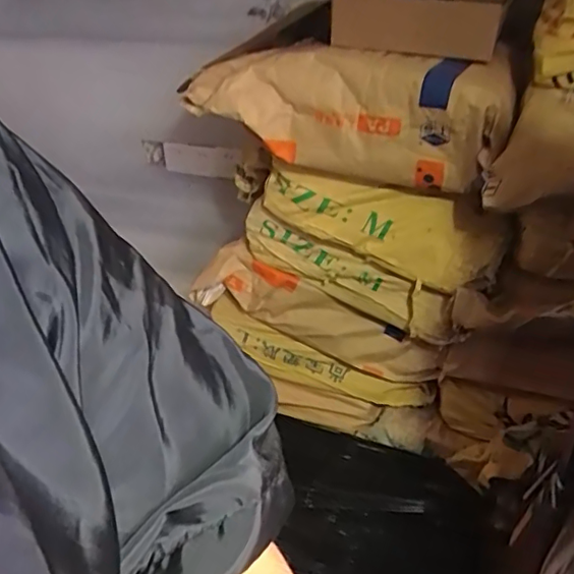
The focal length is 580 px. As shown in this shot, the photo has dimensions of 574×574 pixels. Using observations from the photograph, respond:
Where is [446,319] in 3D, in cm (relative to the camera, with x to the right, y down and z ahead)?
(29.2, 5.9, 106.9)

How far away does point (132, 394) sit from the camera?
0.23 meters

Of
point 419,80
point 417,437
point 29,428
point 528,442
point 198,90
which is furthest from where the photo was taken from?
point 417,437

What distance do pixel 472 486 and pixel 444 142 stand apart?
711 millimetres

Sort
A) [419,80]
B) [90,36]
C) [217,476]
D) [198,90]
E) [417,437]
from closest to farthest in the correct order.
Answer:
[217,476]
[419,80]
[198,90]
[417,437]
[90,36]

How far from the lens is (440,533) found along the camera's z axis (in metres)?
1.02

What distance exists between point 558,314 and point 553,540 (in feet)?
1.40

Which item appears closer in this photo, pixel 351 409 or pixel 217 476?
pixel 217 476

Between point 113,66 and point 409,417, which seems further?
point 113,66

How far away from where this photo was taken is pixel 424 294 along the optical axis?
3.505 ft

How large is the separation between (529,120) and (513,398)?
57.3 cm

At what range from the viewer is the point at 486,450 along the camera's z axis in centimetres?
115.9

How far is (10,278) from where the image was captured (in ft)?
0.54

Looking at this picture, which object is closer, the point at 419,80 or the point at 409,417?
the point at 419,80

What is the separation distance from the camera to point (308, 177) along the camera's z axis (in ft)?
3.52

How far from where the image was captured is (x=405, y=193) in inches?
40.57

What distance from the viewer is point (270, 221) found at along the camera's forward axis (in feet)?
3.96

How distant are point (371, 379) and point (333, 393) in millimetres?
116

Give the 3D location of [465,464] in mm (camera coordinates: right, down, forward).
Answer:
(361, 359, 1179)

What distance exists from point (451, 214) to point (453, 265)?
3.44 inches

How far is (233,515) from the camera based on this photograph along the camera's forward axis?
0.779 ft

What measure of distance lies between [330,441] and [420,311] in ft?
1.40

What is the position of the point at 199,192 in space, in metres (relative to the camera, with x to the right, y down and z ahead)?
(-0.278, -0.301, 1.867)
